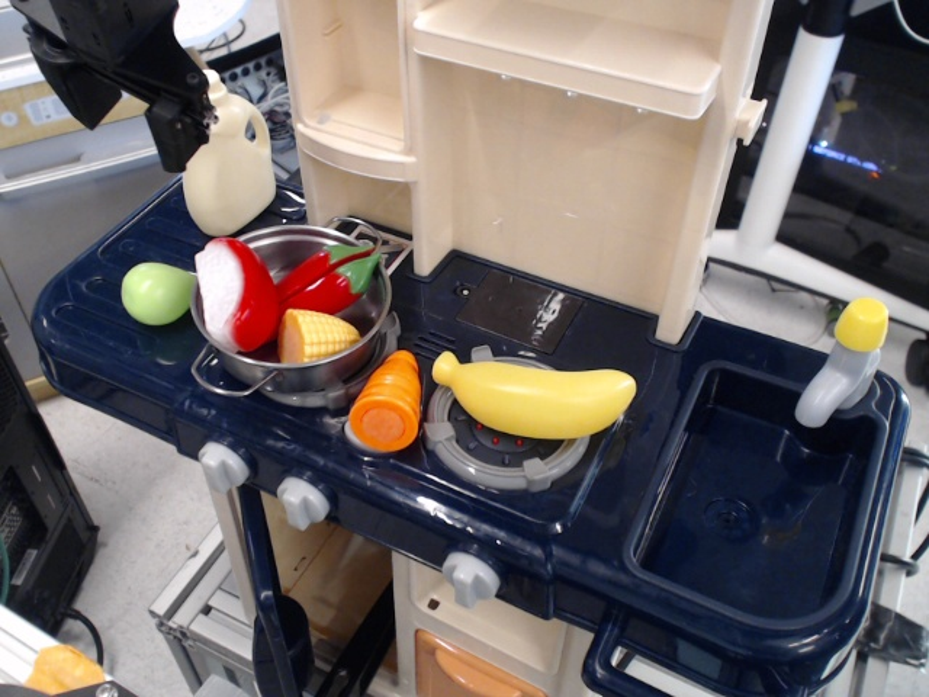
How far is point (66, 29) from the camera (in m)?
0.380
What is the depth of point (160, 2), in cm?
39.1
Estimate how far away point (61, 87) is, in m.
0.422
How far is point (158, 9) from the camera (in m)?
0.393
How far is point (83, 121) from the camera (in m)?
0.445
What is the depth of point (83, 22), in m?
0.367
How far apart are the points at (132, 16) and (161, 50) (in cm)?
1.8
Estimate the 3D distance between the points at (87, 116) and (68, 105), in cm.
1.1
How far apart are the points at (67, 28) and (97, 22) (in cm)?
2.5
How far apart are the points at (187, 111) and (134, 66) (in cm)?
2.9
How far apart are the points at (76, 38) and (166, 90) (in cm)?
4.1
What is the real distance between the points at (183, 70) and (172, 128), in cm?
2.8
